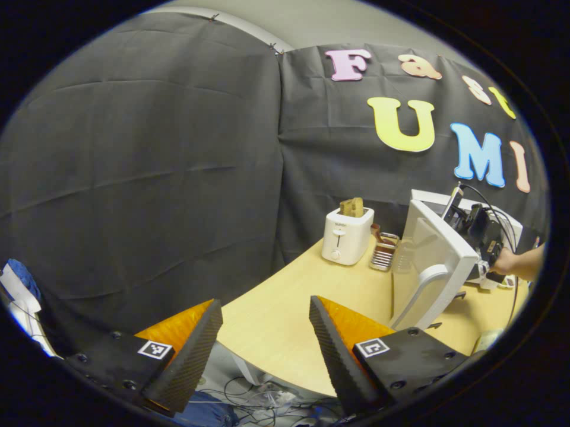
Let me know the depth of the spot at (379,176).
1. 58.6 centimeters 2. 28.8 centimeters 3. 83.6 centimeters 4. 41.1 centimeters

3.

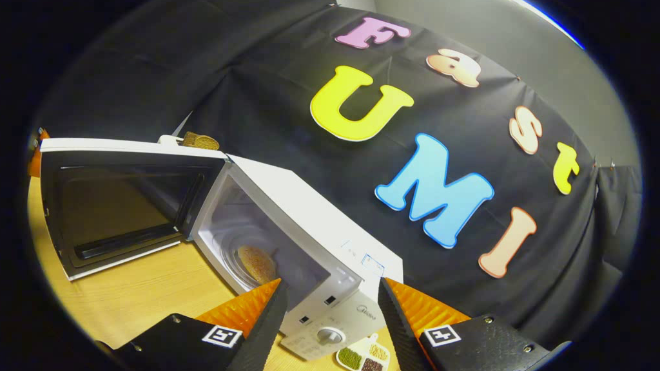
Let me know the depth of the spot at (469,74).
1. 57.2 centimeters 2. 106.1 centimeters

1.

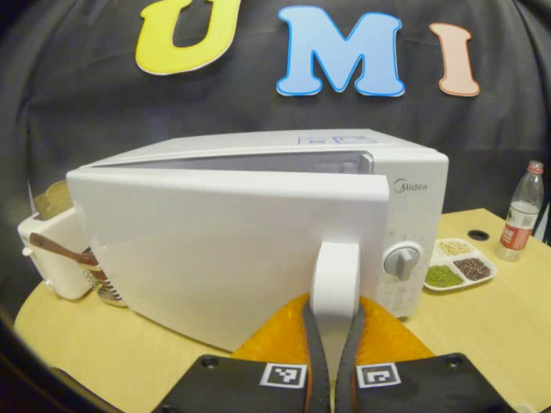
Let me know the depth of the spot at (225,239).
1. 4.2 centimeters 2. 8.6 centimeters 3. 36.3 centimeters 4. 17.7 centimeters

4.

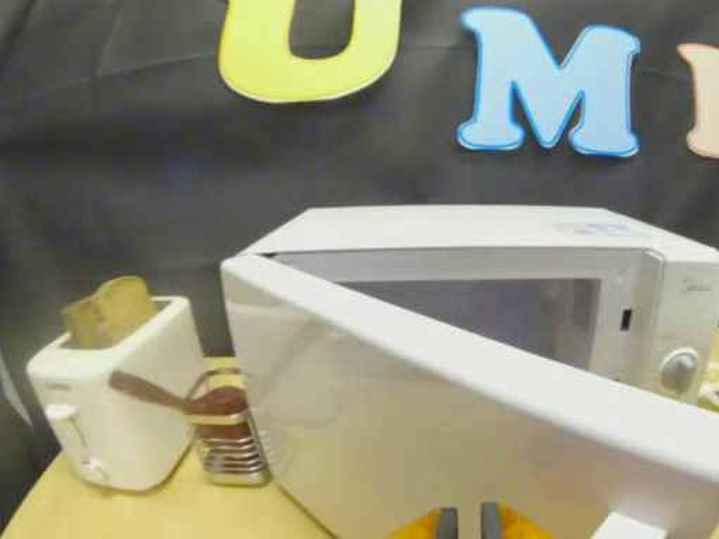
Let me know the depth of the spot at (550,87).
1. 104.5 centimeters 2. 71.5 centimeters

2.

